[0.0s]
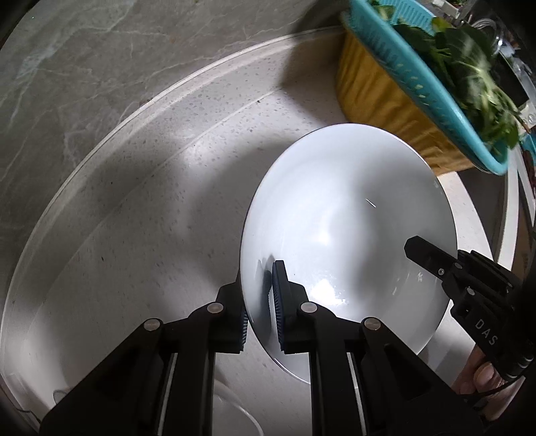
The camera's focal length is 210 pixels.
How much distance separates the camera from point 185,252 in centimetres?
20.0

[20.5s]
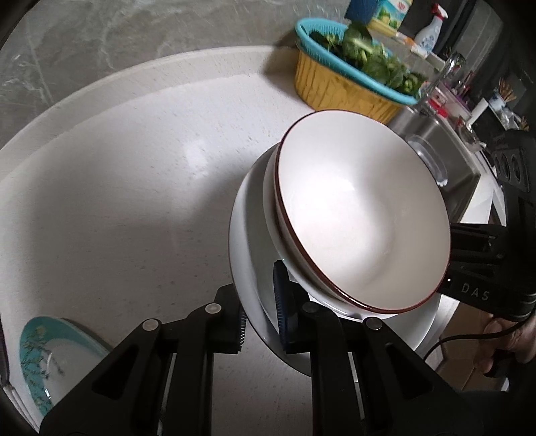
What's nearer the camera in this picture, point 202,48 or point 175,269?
point 175,269

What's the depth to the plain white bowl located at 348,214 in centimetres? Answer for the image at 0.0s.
16.0

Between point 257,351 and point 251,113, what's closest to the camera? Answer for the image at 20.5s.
point 257,351

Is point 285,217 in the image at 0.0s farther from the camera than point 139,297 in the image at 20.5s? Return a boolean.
False

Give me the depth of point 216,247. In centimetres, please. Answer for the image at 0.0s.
20.4

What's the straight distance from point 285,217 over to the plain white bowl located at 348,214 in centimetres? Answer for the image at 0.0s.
5.9

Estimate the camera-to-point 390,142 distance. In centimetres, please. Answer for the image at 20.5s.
14.8

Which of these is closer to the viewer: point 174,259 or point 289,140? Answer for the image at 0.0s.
point 174,259

